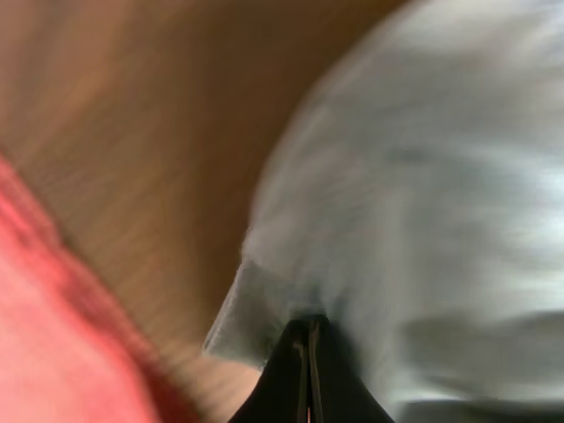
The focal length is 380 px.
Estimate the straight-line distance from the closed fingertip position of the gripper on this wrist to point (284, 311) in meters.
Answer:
0.011

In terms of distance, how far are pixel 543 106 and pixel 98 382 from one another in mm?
138

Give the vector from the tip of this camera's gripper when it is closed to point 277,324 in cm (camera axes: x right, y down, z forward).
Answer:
(-0.7, -0.5, 0.6)

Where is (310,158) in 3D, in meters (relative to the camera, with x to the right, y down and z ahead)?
(0.007, -0.013, 0.092)

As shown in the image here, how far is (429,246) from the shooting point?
0.299 feet

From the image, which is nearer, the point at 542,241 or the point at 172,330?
the point at 542,241

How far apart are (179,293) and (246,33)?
0.224 ft

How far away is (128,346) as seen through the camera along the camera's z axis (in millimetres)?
111

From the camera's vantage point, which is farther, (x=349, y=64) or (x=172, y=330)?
(x=172, y=330)

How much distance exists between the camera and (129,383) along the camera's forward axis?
0.113 meters

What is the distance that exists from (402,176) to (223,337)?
6.3 centimetres

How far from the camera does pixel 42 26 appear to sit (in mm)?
101

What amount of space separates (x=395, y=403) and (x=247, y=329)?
0.144 feet

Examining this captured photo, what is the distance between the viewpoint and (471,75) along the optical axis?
8.1 cm

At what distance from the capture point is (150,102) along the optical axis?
9.8cm

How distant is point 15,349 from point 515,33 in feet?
0.519

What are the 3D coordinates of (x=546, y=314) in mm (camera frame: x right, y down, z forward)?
(64, 25, 87)

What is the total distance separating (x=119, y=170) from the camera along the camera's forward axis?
10.3cm

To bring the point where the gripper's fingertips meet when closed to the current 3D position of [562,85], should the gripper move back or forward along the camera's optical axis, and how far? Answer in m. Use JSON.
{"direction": "back", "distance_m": 0.018}

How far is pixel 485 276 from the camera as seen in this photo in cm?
8.9

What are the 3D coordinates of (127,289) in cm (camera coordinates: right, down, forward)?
(-4.2, 2.2, 10.8)

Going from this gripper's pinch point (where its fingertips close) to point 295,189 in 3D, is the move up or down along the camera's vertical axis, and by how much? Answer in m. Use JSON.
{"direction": "up", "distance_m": 0.040}

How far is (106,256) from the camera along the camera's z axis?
108 millimetres

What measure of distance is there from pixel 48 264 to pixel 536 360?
13.3 centimetres
